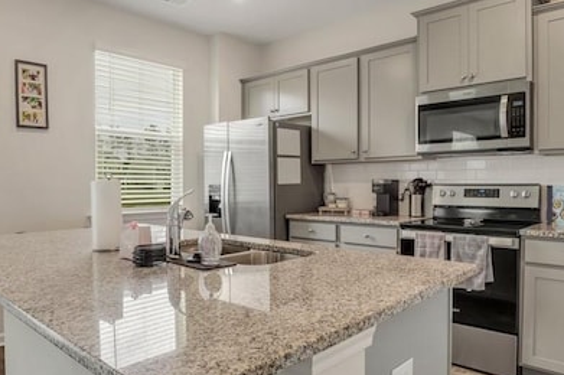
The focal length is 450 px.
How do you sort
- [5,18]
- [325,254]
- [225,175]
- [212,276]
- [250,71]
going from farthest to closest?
[250,71] > [225,175] > [5,18] > [325,254] > [212,276]

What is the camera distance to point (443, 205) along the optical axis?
349 cm

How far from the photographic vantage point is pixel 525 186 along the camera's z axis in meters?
3.12

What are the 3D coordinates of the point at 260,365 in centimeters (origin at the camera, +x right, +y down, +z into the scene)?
(-3, 28, 71)

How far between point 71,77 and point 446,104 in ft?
9.55

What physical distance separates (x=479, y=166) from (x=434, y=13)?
115 centimetres

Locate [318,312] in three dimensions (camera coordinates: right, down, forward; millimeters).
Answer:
(78, 273, 976)

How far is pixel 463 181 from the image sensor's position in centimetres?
344

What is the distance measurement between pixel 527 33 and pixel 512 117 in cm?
51

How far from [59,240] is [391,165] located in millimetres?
2664

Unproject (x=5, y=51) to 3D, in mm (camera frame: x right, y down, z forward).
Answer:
(-2027, -996, 3264)

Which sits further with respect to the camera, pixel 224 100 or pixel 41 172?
pixel 224 100

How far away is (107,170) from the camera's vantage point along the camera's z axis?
12.6ft

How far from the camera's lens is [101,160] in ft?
12.5

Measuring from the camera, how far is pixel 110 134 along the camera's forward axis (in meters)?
3.87

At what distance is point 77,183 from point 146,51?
1.37 metres

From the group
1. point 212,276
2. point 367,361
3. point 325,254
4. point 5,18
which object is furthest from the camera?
point 5,18

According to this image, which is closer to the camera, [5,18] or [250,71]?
[5,18]

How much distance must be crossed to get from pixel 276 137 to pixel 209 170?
0.85m

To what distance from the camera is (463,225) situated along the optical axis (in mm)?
3010

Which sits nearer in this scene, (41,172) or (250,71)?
(41,172)

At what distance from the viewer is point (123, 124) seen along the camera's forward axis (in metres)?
3.96

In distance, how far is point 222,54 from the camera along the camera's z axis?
14.9 feet
